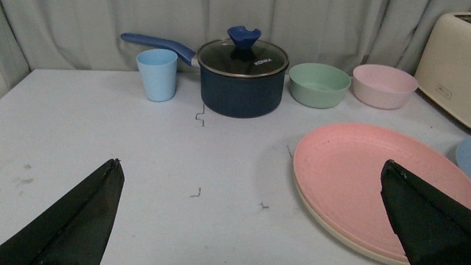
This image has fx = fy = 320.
Please report the left/right offset of the pink plate at pixel 341,158 from the gripper.
[A] 17.6 cm to the left [B] 17.6 cm to the right
B
Camera distance of the pink plate at pixel 341,158?
[A] 46.8 cm [B] 72.0 cm
A
